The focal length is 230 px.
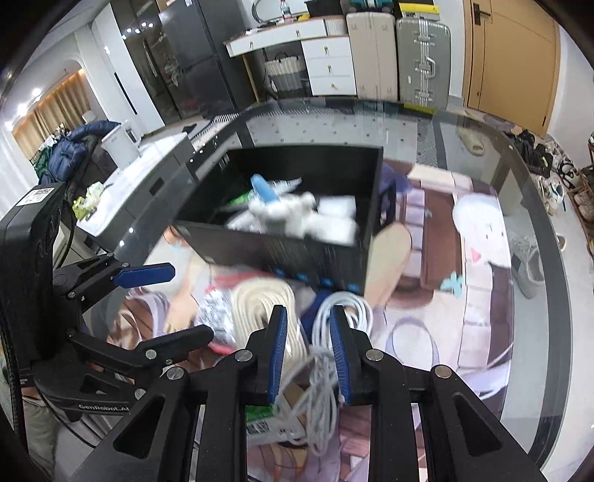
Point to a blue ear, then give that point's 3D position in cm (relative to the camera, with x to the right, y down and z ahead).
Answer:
(265, 189), at (-3.2, -5.1, 16.5)

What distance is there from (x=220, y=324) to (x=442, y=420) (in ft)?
0.559

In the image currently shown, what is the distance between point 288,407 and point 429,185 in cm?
28.5

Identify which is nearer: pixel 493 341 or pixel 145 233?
pixel 493 341

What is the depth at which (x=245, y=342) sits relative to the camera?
156 mm

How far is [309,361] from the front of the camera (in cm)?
15.8

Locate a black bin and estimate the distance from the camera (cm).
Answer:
(297, 245), 14.9 cm

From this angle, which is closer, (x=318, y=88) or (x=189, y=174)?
(x=189, y=174)

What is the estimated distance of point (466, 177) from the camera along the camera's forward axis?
24.8cm

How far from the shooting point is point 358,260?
14.2 cm

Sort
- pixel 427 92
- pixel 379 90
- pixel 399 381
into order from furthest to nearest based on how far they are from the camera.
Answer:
pixel 379 90, pixel 427 92, pixel 399 381

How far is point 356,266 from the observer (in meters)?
0.149

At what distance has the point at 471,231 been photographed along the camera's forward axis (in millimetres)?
203

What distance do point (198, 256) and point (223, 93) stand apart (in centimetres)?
207.0

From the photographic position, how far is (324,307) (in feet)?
0.606

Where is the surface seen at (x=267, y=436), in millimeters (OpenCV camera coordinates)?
(-31, 139, 134)

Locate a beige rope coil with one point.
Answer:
[260,300]

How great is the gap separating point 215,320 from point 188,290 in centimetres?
7.6

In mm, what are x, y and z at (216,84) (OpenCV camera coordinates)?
(-818, -1544, 1481)

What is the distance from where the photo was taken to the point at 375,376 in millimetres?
70
